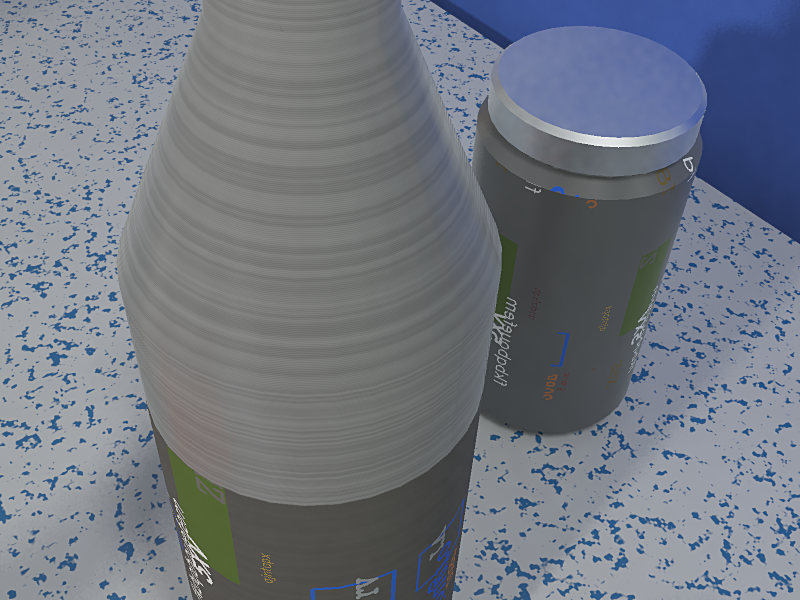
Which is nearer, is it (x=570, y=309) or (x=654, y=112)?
(x=654, y=112)

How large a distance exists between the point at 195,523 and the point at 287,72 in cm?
11.2

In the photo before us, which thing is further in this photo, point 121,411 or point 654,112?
point 121,411

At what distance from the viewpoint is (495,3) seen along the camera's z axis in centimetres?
63.4

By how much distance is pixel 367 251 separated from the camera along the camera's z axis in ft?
0.53

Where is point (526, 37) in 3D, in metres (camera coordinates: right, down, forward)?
(0.043, -0.090, 0.332)

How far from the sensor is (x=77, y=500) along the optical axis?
0.36 meters

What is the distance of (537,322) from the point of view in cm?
34.6

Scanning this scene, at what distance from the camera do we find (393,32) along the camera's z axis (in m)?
0.15

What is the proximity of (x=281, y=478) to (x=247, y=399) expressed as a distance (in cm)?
2.3

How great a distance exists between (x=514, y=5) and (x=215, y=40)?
0.50 m

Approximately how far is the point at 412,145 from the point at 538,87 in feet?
0.53

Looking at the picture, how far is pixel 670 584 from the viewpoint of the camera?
34.9 cm

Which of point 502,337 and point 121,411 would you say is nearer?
point 502,337

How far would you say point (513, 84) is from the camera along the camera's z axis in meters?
0.31

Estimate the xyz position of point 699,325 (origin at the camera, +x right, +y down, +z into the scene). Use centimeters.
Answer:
(13.6, 1.2, 44.1)

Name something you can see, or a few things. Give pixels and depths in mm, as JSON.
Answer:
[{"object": "jar", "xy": [581, 213], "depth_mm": 308}]

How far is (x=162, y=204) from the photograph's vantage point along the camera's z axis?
167mm
